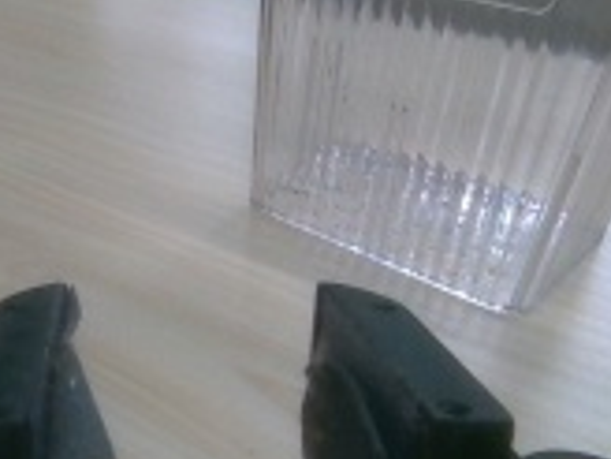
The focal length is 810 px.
Of point (9, 427) and point (191, 360), the one sitting further away is point (191, 360).
Of the ribbed bin @ (486, 54) and point (158, 5), the one sitting further away is point (158, 5).
Of point (303, 214) and point (411, 98), the one sitting further away is point (303, 214).
In camera coordinates, point (515, 389) has a depth of 0.224 metres.
